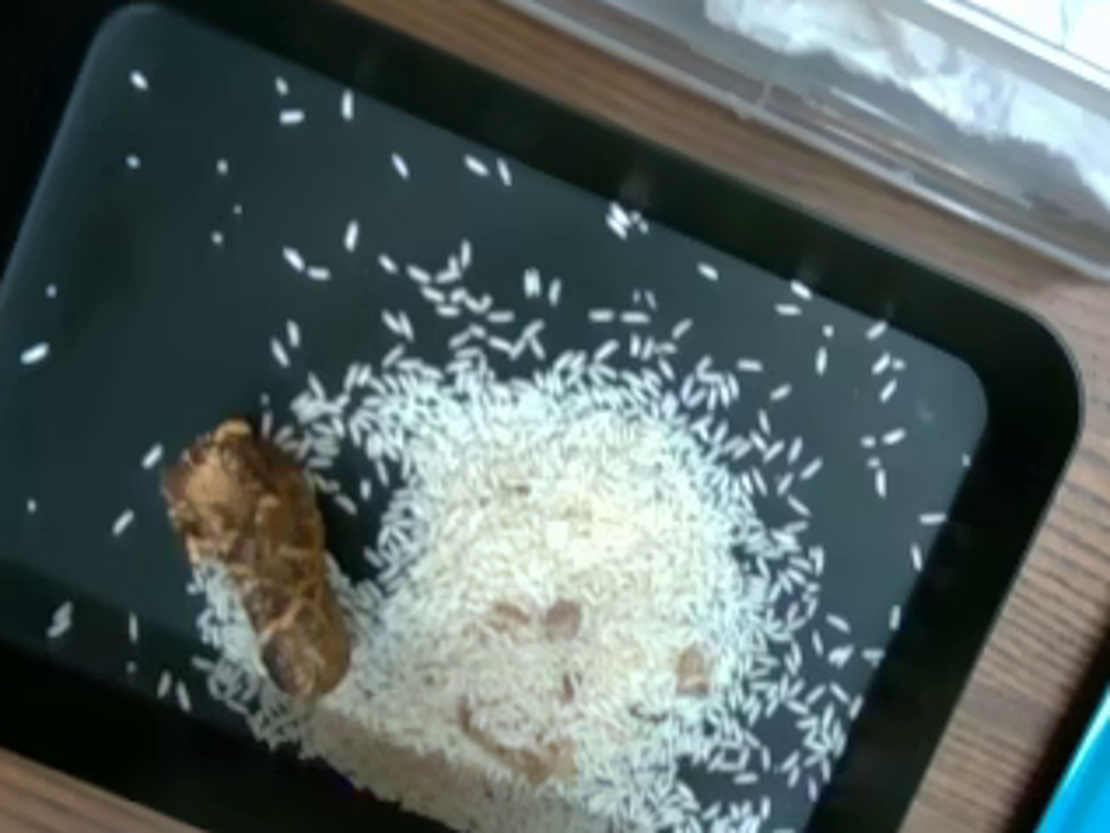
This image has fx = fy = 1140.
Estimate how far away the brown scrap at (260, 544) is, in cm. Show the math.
True size ~ 6.7 cm
Opposite edges: (207, 436), (332, 687)
Size in the image = sqrt((332 - 207)**2 + (687 - 436)**2) = 280 px
Depth = focal length * true size / size in the image = 1140 * 6.7 / 280 = 27.3 cm
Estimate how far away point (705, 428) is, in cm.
29.3
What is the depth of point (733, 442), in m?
0.29
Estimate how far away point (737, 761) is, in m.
0.30
